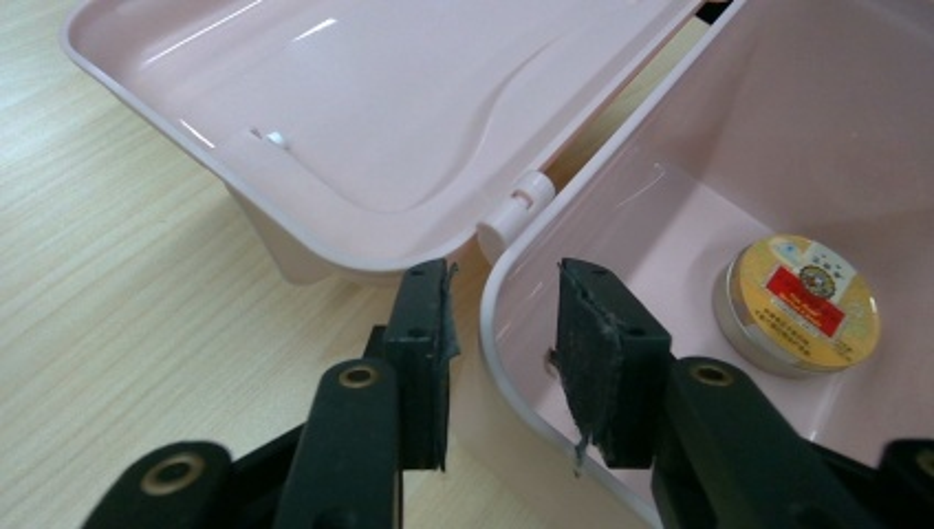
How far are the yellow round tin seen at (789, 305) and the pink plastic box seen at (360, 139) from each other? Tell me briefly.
About 211 mm apart.
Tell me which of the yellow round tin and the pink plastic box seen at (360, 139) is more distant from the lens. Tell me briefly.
I think the yellow round tin.
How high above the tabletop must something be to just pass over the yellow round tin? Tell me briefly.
Its top is 30 mm up.
